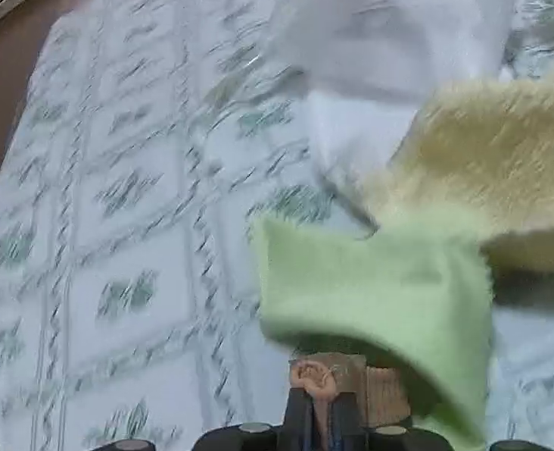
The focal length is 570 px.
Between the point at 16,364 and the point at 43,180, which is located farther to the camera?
the point at 43,180

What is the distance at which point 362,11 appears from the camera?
0.305 m

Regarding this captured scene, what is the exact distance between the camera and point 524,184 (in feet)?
0.652

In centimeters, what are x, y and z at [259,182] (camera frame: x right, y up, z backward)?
(-0.9, 2.4, -30.9)

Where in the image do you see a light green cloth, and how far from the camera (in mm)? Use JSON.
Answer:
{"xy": [378, 308], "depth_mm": 181}

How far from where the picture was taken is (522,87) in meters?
0.189

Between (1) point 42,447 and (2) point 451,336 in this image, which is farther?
(1) point 42,447

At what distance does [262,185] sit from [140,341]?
105mm

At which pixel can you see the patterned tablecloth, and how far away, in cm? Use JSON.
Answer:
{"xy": [113, 210], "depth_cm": 35.1}

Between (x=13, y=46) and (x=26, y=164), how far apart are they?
114.8 centimetres

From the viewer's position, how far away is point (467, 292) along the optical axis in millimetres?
184

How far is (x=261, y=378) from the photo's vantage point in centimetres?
22.8

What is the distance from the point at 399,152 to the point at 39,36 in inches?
56.16

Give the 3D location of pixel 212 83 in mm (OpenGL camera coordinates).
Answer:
(-48, 103, -402)

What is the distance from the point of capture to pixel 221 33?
459 mm

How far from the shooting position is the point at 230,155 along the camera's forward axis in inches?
13.24

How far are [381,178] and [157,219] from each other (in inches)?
5.79

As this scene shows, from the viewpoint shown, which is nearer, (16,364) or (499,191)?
(499,191)

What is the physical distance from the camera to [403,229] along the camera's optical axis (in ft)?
0.706
